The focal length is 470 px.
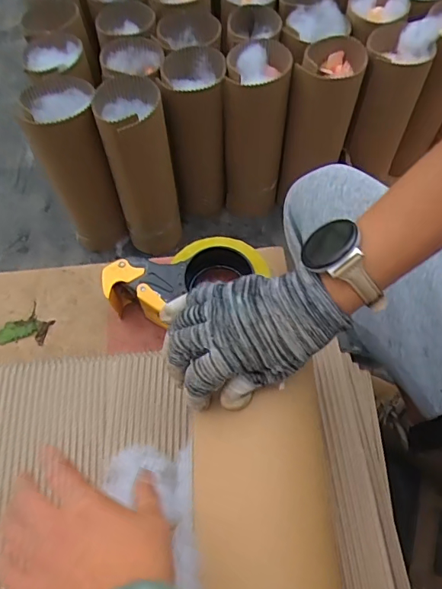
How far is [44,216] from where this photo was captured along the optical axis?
850 millimetres

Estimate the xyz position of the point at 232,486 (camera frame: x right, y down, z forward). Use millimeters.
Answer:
(8, 139, 340)

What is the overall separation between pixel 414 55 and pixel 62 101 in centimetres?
48.6

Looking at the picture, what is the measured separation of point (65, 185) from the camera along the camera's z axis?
0.697 m

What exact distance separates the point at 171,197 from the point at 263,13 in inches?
11.91

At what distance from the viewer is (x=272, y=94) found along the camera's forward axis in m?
0.654

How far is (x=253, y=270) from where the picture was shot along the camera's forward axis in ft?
1.678

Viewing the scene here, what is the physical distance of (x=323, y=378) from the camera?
1.421 ft

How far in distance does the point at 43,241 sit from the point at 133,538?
67.9cm

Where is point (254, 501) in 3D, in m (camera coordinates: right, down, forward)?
(0.025, 0.150, 0.342)

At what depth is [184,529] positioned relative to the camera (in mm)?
313

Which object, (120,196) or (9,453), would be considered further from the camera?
(120,196)

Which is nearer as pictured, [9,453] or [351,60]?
[9,453]

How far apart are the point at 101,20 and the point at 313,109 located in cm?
33.7

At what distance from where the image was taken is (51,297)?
21.53 inches

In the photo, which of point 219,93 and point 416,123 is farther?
point 416,123

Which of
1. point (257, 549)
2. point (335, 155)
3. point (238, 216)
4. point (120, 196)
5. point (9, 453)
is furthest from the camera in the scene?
point (238, 216)

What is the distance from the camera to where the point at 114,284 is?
49.1 centimetres

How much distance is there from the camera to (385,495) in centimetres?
43.7

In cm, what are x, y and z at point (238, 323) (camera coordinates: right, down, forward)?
(1.2, 1.9, 31.9)

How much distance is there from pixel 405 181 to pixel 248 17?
54.3 centimetres

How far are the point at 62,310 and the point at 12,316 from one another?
0.055m

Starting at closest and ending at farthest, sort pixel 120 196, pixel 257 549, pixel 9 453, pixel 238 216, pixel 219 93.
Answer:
pixel 257 549
pixel 9 453
pixel 219 93
pixel 120 196
pixel 238 216
